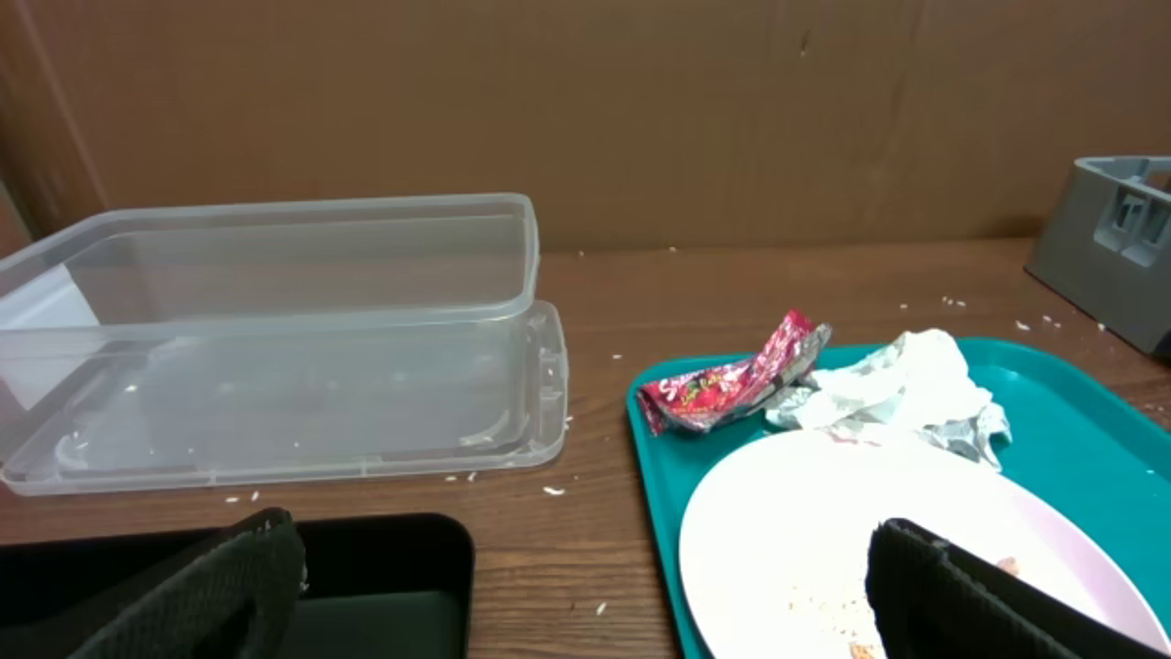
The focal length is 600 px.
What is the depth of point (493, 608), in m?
0.27
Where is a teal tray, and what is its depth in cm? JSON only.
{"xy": [1087, 456], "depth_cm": 34.5}
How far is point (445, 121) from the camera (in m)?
0.55
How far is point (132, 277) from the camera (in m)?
0.44
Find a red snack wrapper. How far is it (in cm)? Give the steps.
Location: (692, 401)
Edge pixels: (647, 424), (829, 332)
Size in pixels = sqrt((829 - 647)^2 + (424 - 332)^2) = 204 px
Actual size ≈ 13.4 cm
Depth = focal length * actual size / size in pixels = 600 * 13.4 / 204 = 39.4 cm
